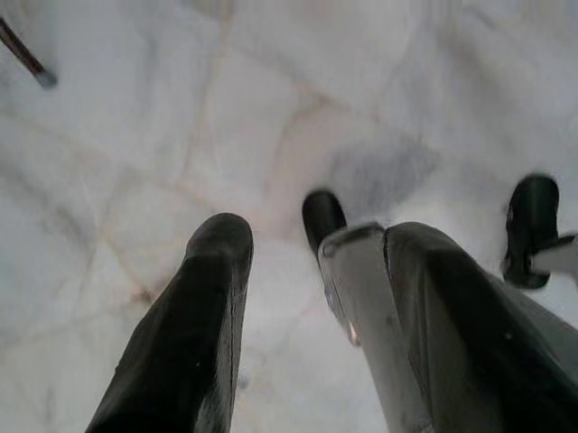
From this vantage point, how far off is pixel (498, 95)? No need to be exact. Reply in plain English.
I'd estimate 590 mm.

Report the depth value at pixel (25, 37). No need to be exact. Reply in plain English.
Approximately 604 mm.

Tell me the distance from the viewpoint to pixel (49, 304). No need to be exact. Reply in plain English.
707 mm.

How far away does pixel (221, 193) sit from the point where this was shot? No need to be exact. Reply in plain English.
Maybe 641 mm.

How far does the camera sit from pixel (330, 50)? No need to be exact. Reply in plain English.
Its depth is about 589 mm.

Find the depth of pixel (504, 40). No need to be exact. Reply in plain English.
Approximately 575 mm.

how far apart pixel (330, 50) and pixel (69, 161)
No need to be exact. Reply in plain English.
That's roughly 493 mm.

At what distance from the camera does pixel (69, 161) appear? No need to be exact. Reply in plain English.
Depth: 644 mm.

